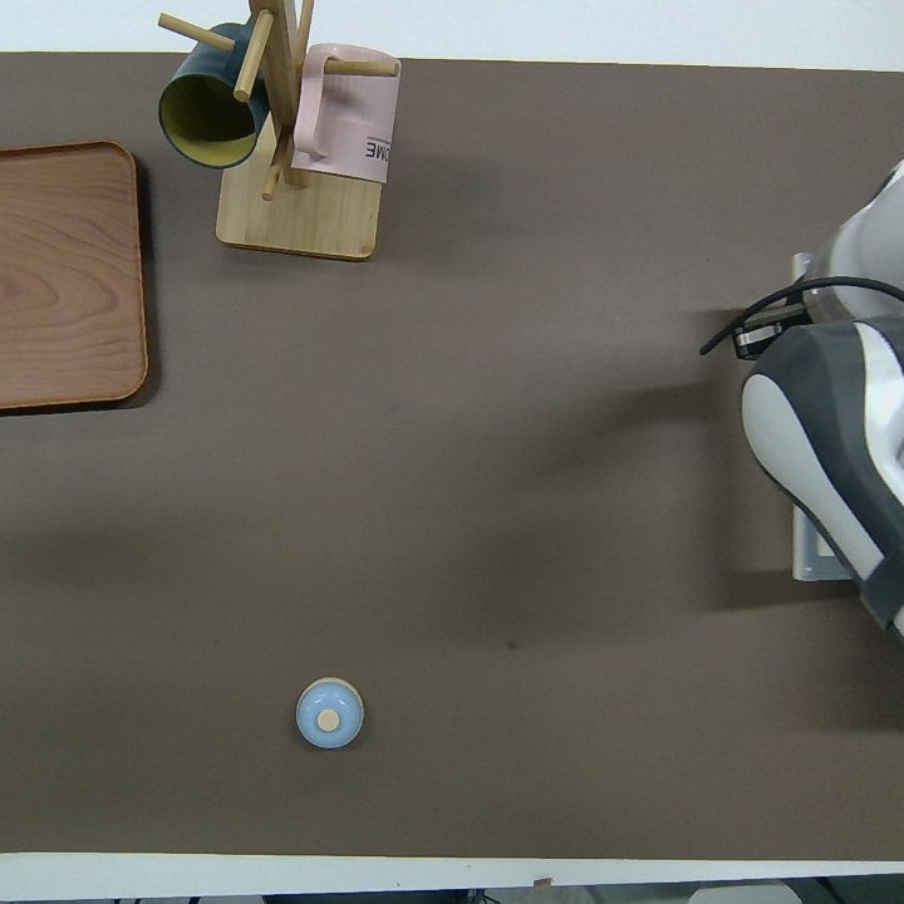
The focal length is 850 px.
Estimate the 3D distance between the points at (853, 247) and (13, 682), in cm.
78.7
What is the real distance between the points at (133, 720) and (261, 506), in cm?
24.2
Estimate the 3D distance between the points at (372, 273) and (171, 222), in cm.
21.3
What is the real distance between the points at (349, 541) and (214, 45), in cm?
45.4
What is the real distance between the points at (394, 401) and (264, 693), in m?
0.315
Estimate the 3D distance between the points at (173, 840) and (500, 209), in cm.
70.1
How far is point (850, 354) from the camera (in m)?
0.467
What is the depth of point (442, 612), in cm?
84.2
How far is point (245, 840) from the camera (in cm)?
81.7
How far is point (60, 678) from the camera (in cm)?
83.1
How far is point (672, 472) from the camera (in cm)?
85.0
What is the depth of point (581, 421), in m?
0.851
